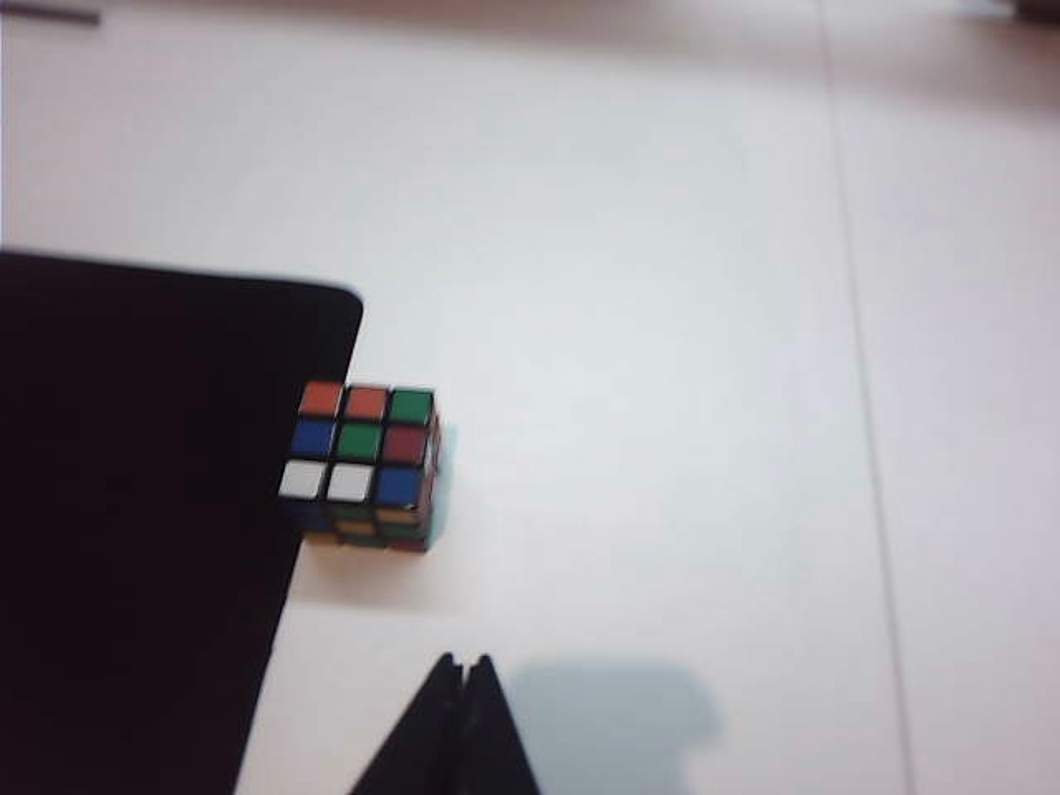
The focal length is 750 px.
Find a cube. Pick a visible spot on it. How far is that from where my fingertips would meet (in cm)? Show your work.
Where the fingertips would meet: pixel (469, 688), depth ≈ 9.6 cm
Cube: pixel (358, 476), depth ≈ 30.8 cm
Forward = object depth − fingertip depth = 30.8 − 9.6 = 21.2 cm
Right of the fingertips ≈ -6.5 cm
Down from the fingertips ≈ -0.4 cm
Distance = √(forward² + right² + down²) = √(21.2² + (-6.5)² + (-0.4)²) = 22.2 cm
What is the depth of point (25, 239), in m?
0.436
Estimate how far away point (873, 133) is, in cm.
51.5
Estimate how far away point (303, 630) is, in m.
0.332
